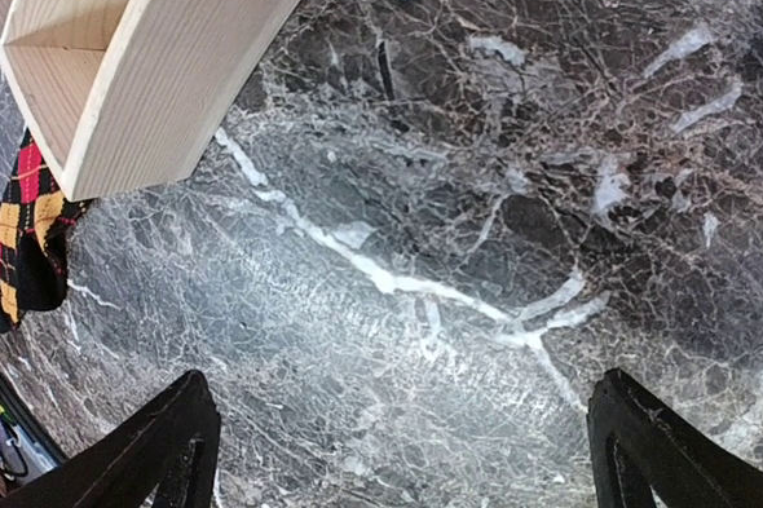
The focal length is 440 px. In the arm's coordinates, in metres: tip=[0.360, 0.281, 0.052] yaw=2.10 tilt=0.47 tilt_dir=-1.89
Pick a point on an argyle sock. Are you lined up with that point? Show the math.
Argyle sock: at (39, 217)
Going straight down, the gripper lands at: (444, 354)
Offset right in the image ≈ -0.216 m
Offset up in the image ≈ 0.034 m
Image right, in the arm's axes = (cos(yaw), sin(yaw)) = (cos(2.10), sin(2.10)) = (-0.505, 0.863)
Image up, in the arm's axes = (-sin(yaw), cos(yaw)) = (-0.863, -0.505)
Move = offset right * image right + offset up * image up = -0.216 * (-0.505, 0.863) + 0.034 * (-0.863, -0.505) = (0.080, -0.204) m
Goal = tip + move = (0.360, 0.281) + (0.080, -0.204) = (0.440, 0.077) m
Length of the move = sqrt(0.080^2 + (-0.204)^2) = 0.219 m
Lined up (within 0.02 m)? 0.219 >= 0.02, so no
